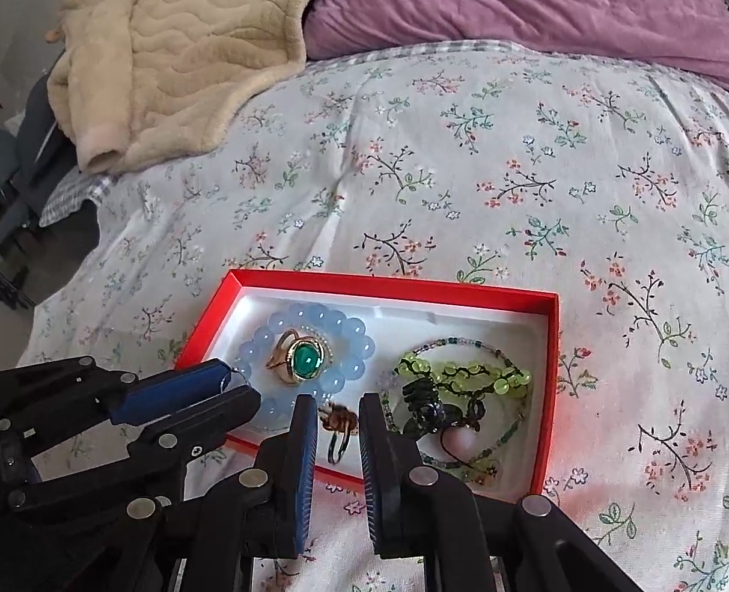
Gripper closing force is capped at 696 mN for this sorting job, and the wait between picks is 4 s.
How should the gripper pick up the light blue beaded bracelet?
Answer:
Gently, without pulling on the string.
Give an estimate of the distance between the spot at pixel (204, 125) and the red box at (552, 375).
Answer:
19.1 in.
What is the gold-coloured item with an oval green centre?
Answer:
It looks like a ring with a green stone.
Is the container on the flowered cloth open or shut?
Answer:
It is open, with its contents showing.
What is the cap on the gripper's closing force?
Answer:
The closing force is capped at 696 mN.
